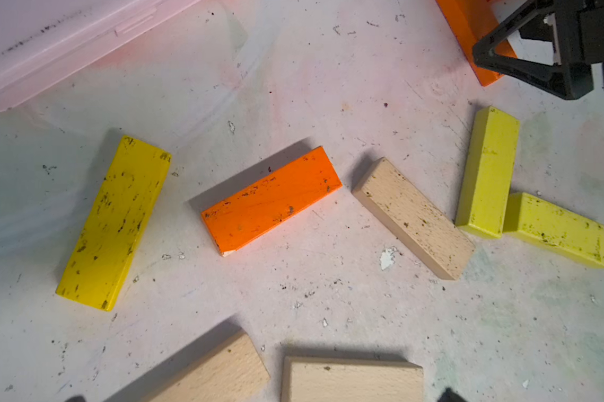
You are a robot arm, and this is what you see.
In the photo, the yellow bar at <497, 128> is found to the right of the gripper.
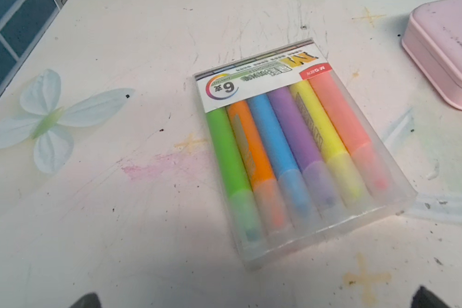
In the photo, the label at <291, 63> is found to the right of the gripper.
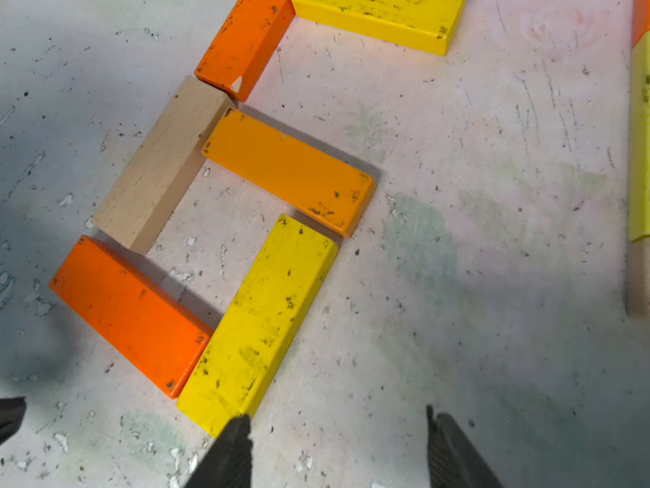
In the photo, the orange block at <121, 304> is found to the left of the gripper.
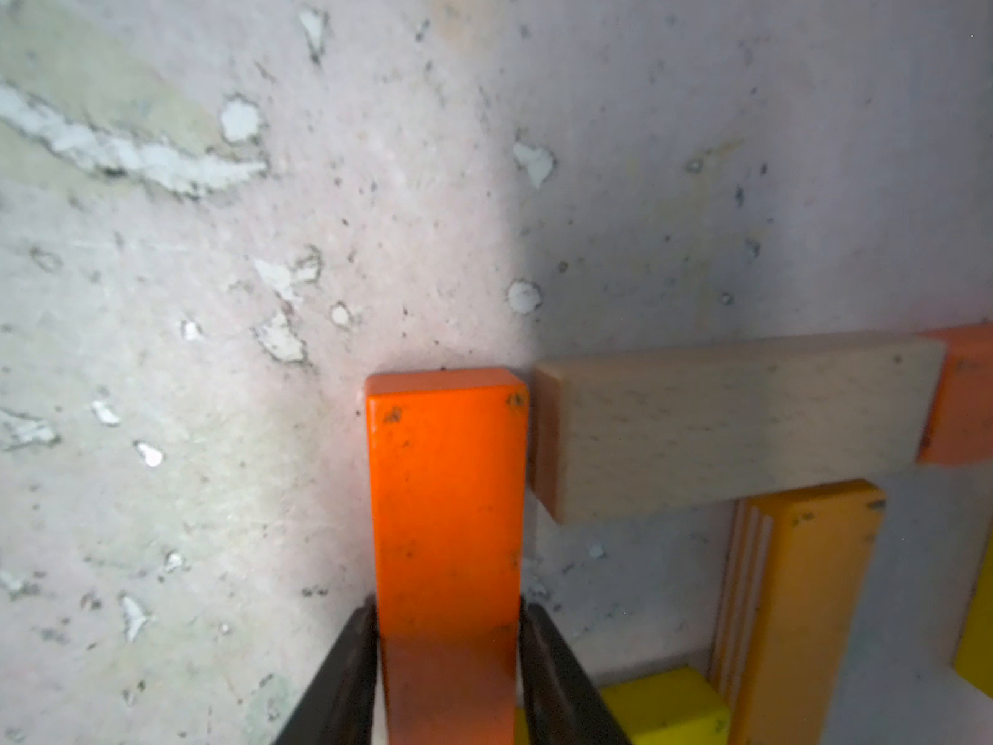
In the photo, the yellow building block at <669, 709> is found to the right of the gripper.
